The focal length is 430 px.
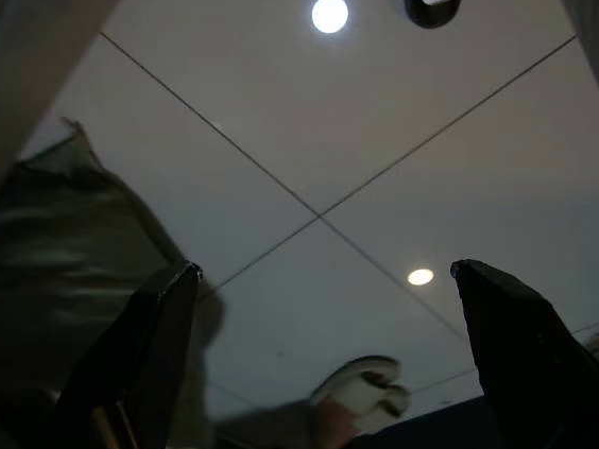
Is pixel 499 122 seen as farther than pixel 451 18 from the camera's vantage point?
Yes

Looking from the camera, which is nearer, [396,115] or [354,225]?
[396,115]

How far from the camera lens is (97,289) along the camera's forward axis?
1.927ft

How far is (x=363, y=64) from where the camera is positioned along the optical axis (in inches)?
20.89

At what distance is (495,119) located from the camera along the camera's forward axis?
0.581 m

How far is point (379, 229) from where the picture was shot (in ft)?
2.357

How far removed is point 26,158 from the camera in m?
0.604

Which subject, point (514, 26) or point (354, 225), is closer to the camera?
point (514, 26)

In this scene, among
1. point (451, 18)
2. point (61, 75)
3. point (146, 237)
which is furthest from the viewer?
point (146, 237)

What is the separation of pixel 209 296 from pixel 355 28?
0.553m

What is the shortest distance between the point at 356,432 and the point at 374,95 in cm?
84.3

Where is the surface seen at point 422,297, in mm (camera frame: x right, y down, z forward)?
(241, 143, 834)

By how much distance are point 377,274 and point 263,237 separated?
0.227 m

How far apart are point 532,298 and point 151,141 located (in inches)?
23.32

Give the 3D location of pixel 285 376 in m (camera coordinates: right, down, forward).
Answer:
(-0.033, 0.361, 1.016)

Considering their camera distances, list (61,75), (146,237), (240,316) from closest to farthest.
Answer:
(61,75), (146,237), (240,316)

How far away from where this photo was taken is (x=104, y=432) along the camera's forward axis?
2.56 inches

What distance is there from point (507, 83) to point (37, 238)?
649 mm

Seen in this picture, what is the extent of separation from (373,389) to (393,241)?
41.7 cm

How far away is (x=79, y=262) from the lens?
1.893ft

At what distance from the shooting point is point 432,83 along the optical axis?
1.794 feet

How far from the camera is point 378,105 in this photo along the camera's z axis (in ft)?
1.860

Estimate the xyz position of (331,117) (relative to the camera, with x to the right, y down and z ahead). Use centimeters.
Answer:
(4.5, -14.7, 57.9)
